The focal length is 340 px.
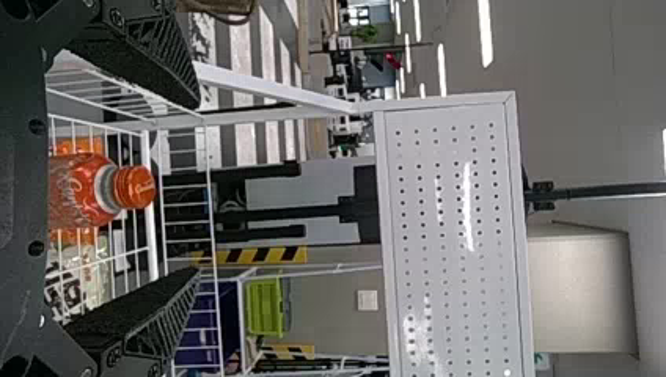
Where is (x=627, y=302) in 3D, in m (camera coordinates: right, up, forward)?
(1.675, -0.657, 1.917)

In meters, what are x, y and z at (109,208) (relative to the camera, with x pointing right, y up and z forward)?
(-0.185, -0.017, 0.278)

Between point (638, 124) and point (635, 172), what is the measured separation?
0.27 m

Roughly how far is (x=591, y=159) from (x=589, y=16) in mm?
1004

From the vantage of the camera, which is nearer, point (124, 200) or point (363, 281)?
point (124, 200)

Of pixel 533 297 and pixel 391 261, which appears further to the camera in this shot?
pixel 533 297

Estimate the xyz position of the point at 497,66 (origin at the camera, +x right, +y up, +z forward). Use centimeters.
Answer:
(177.9, 130.7, 366.7)

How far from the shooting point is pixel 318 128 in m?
5.32

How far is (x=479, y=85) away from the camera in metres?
4.10

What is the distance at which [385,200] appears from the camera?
460 mm

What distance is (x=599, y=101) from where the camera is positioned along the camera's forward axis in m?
2.20

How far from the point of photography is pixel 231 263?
2.15 meters

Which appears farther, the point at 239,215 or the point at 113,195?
the point at 239,215

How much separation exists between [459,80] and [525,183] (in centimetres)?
395.6

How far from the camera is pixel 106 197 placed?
0.27 metres

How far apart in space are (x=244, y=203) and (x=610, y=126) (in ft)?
7.78

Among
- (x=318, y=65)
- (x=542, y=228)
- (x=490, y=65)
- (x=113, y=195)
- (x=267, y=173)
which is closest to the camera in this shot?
(x=113, y=195)

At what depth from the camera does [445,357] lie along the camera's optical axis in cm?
46.0

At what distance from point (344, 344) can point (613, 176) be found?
1945mm

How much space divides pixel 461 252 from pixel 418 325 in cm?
11.6

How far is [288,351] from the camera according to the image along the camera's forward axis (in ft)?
6.89

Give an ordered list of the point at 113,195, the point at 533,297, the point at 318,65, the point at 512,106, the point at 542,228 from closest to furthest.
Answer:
the point at 113,195 → the point at 512,106 → the point at 533,297 → the point at 542,228 → the point at 318,65

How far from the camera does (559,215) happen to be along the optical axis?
252.3 cm
